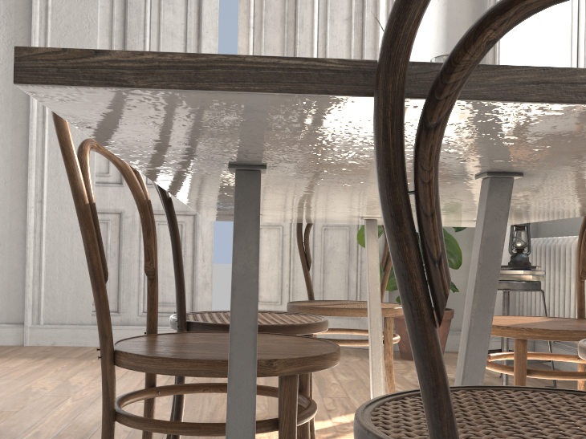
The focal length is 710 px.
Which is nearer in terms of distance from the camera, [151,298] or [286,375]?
[286,375]

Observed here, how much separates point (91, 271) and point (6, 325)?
3777mm

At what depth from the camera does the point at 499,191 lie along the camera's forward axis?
1.05m

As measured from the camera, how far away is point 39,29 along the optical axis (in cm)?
475

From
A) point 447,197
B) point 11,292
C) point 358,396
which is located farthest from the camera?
point 11,292

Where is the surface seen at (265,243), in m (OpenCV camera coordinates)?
(-0.20, 0.17, 5.10)

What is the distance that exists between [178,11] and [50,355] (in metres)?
2.39

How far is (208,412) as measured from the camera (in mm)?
2758

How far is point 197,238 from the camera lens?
4.75 metres

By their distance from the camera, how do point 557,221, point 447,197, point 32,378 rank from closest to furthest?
1. point 447,197
2. point 32,378
3. point 557,221

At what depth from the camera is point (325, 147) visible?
33.0 inches

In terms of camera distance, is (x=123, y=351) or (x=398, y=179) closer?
(x=398, y=179)

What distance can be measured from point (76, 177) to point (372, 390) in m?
1.18

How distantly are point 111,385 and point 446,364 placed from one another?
3.20m

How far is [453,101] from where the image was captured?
0.55 metres

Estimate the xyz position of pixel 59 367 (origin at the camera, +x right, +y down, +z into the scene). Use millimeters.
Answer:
(-1250, 789, 3788)

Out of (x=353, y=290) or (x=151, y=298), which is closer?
(x=151, y=298)

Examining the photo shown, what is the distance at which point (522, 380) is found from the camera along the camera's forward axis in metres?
1.81

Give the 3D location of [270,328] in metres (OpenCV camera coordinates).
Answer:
(-0.05, 0.27, 1.75)

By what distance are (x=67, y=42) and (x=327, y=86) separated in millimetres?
4575

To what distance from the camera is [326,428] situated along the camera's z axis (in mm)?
2535

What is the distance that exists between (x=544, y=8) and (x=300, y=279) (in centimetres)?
449

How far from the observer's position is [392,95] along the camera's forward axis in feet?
1.79
